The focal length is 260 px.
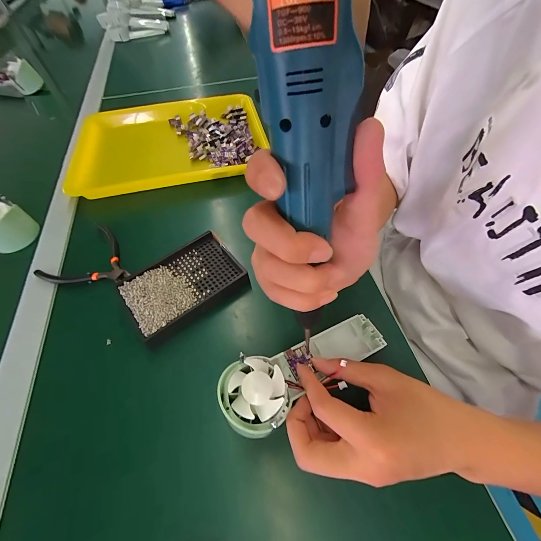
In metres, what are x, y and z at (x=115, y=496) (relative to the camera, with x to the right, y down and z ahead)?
(-0.137, 0.200, 0.228)

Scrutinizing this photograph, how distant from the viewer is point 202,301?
0.294m

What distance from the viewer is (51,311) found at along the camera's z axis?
31.4 cm

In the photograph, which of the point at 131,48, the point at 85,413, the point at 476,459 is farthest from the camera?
the point at 131,48

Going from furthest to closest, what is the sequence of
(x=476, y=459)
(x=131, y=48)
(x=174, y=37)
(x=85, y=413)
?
(x=174, y=37), (x=131, y=48), (x=85, y=413), (x=476, y=459)

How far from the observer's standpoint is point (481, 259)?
25.5cm

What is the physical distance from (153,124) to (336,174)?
529 millimetres

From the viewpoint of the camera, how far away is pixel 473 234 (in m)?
0.258

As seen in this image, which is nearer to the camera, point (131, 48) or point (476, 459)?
point (476, 459)

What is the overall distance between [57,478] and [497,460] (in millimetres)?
362

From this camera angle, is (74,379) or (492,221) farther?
(74,379)

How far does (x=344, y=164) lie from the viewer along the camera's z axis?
13.2 centimetres

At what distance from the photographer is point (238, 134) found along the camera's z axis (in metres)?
0.485

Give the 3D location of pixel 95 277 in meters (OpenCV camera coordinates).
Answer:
(-0.225, 0.009, 0.332)

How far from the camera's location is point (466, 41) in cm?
21.2

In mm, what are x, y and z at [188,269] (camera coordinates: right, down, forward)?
(-104, -1, 329)

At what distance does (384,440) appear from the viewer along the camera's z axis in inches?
6.93

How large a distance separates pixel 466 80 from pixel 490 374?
12.88 inches

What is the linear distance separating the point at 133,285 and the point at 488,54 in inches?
15.79

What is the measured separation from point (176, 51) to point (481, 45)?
954 millimetres

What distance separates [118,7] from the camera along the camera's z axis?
30.59 inches

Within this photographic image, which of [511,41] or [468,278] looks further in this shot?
[468,278]

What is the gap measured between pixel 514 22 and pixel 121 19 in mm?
1016
